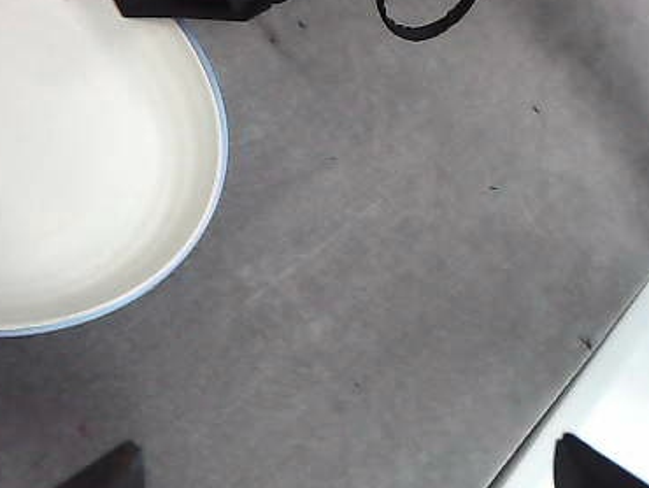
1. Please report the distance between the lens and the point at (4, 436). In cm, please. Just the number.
31.4
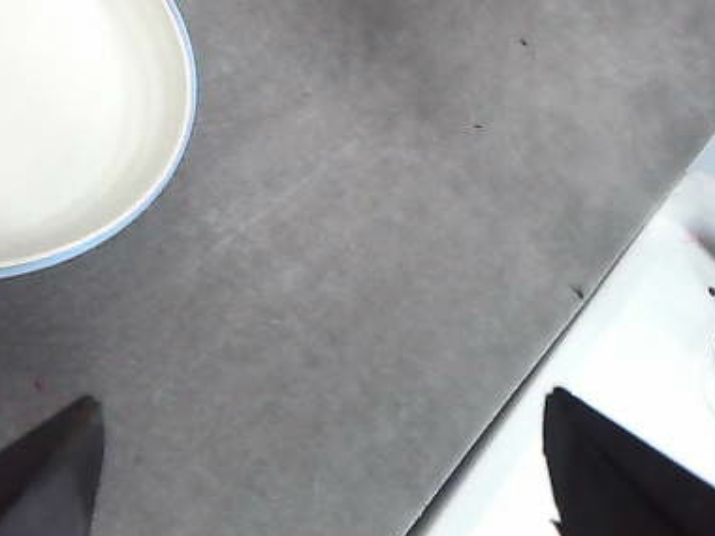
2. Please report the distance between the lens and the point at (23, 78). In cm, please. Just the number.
31.6
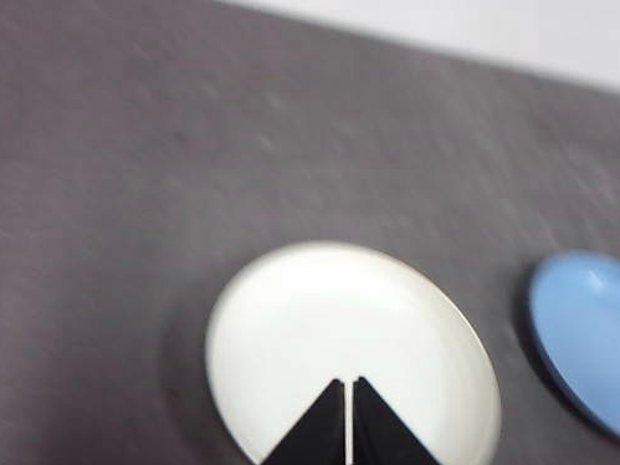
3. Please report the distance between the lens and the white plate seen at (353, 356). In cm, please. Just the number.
40.4
